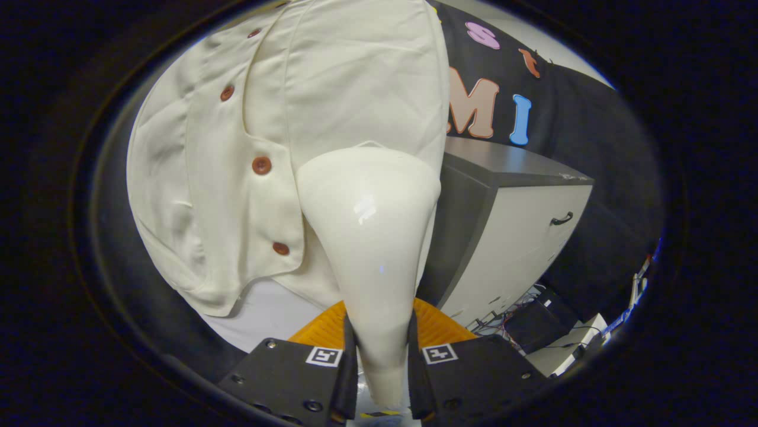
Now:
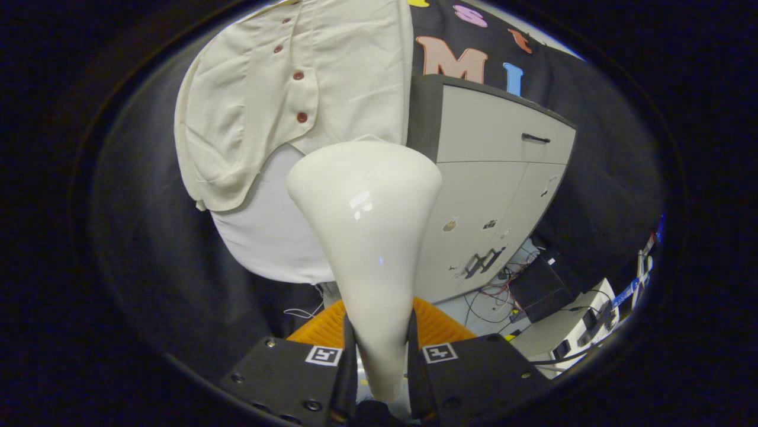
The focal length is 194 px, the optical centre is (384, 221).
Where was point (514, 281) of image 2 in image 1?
[510, 320]
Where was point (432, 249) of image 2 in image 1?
hidden
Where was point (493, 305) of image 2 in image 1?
hidden
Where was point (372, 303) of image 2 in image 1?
moved
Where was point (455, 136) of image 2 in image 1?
[487, 249]
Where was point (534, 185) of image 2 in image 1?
[545, 255]
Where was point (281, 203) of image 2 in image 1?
[274, 323]
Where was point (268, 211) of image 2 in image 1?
[261, 326]
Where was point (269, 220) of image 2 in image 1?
[264, 333]
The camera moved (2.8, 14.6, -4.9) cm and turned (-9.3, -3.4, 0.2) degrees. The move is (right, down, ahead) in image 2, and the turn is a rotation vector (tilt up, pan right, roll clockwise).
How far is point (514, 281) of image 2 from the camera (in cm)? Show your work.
In image 1: (510, 320)
Lens distortion: too large to triangulate
Depth ≈ 103.4 cm
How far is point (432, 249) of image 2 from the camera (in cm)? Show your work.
In image 1: hidden, so can't triangulate
Depth ≈ 46.2 cm
